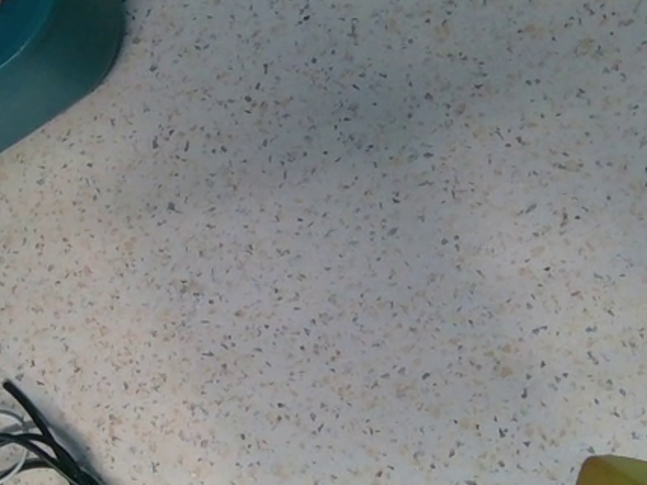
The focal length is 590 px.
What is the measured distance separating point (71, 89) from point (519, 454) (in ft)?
0.79

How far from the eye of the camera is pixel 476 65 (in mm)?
248

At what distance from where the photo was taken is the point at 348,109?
0.838 feet

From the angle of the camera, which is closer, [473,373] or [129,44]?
[473,373]

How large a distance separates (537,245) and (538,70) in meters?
0.07

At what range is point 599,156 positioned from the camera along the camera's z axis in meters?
0.23

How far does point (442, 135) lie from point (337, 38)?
0.06 m

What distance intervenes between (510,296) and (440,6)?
12.3 centimetres

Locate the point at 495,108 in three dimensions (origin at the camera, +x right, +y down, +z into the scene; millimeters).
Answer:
(68, -53, 245)

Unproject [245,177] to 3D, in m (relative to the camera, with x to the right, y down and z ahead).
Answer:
(-0.034, -0.028, 0.259)

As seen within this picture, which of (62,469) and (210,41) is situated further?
(210,41)

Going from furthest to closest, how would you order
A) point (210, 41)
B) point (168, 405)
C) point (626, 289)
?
point (210, 41) → point (168, 405) → point (626, 289)

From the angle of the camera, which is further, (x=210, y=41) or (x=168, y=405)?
(x=210, y=41)

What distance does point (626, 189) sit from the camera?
0.761 ft

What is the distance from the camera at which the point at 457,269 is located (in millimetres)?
239

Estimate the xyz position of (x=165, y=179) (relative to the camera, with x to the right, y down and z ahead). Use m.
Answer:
(-0.072, -0.029, 0.266)

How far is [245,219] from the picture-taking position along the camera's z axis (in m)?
0.26

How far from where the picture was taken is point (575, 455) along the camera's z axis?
0.22 meters

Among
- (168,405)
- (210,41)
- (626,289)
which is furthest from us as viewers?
(210,41)

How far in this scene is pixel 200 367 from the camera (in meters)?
0.25

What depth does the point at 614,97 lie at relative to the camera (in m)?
0.24

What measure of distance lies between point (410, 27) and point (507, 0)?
3.9cm

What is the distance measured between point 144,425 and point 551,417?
0.546 ft
